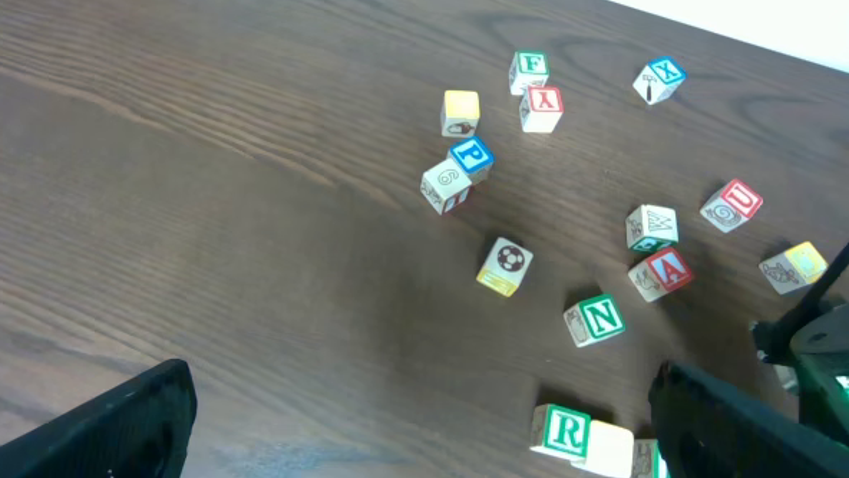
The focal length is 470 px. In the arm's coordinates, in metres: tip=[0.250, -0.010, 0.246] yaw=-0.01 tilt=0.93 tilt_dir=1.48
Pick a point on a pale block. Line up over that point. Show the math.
Pale block: at (446, 184)
Going straight down, the gripper lands at: (374, 436)
Gap right in the picture ≈ 0.047 m
Gap up in the picture ≈ 0.187 m
Picture right, in the arm's axes = (cos(yaw), sin(yaw)) = (cos(-0.01), sin(-0.01)) = (1.000, -0.010)
Picture up, in the arm's axes = (-sin(yaw), cos(yaw)) = (0.010, 1.000)
Move = gap right × picture right + gap up × picture up = 0.047 × (1.000, -0.010) + 0.187 × (0.010, 1.000) = (0.049, 0.187) m
Goal = tip + move = (0.250, -0.010) + (0.049, 0.187) = (0.299, 0.177) m
Distance to move = √(0.049² + 0.187²) = 0.193 m
Already lined up (within 0.02 m)? 0.193 ≥ 0.02, so no
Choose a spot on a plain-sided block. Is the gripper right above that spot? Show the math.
Plain-sided block: at (506, 264)
Going straight down, the gripper lands at: (374, 436)
Gap right in the picture ≈ 0.093 m
Gap up in the picture ≈ 0.120 m
Picture right, in the arm's axes = (cos(yaw), sin(yaw)) = (cos(-0.01), sin(-0.01)) = (1.000, -0.010)
Picture up, in the arm's axes = (-sin(yaw), cos(yaw)) = (0.010, 1.000)
Move = gap right × picture right + gap up × picture up = 0.093 × (1.000, -0.010) + 0.120 × (0.010, 1.000) = (0.094, 0.119) m
Goal = tip + move = (0.250, -0.010) + (0.094, 0.119) = (0.344, 0.109) m
Distance to move = √(0.094² + 0.119²) = 0.152 m
Lined up (within 0.02 m)? 0.152 ≥ 0.02, so no
